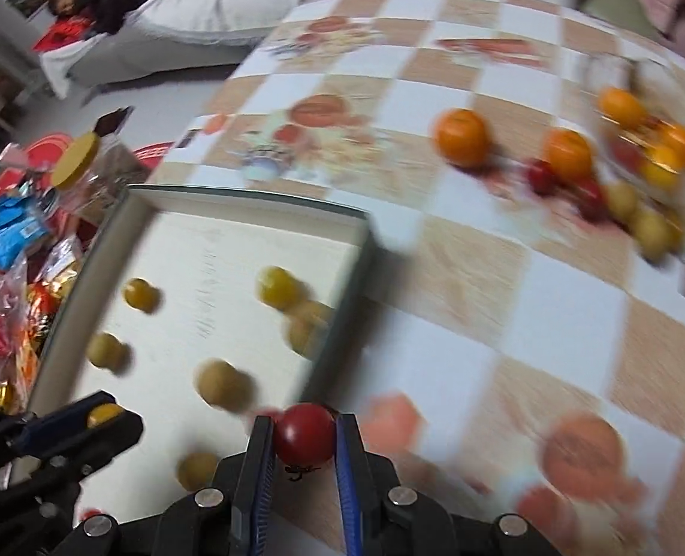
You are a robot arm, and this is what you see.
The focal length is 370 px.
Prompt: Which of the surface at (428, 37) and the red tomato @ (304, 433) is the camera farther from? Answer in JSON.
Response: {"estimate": "surface at (428, 37)"}

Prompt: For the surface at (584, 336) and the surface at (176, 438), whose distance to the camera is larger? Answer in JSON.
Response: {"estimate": "surface at (176, 438)"}

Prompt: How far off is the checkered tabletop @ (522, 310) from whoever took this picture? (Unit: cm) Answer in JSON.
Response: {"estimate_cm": 17.7}

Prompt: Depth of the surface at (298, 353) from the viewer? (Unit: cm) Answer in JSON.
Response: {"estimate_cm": 18.3}

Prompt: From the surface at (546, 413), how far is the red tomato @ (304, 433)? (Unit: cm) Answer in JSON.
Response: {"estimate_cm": 12.3}

